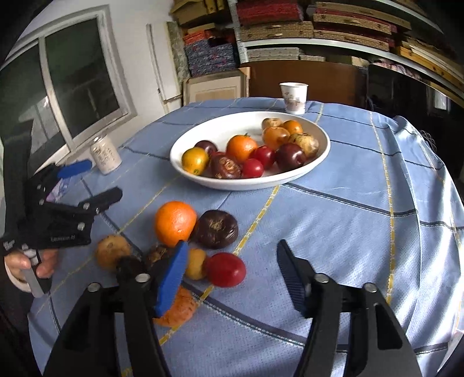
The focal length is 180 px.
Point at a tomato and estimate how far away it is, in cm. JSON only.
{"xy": [226, 270], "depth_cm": 13.3}
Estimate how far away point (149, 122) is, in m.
1.33
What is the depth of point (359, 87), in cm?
77.6
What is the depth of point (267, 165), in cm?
23.0
